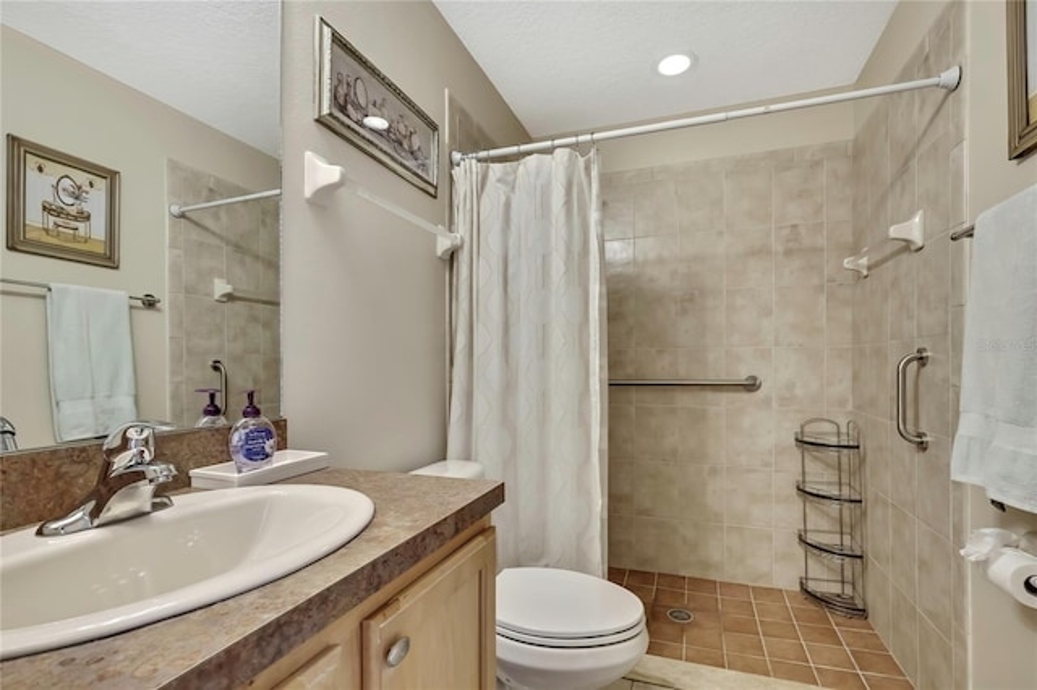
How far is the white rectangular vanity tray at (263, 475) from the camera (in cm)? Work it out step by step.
Endpoints: (191, 484), (328, 456)
Actual size ≈ 26.0 cm
Size in pixels = sqrt((328 - 191)^2 + (484 - 456)^2) = 140 px
Focal length ≈ 480 px
Distance from the camera = focal length * actual size / size in pixels = 480 * 26.0 / 140 = 89.1 cm
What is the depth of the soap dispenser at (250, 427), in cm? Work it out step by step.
Endpoints: (249, 390), (267, 465)
Actual size ≈ 14.5 cm
Size in pixels = sqrt((267 - 249)^2 + (465 - 390)^2) = 77 px
Distance from the camera = focal length * actual size / size in pixels = 480 * 14.5 / 77 = 90.4 cm
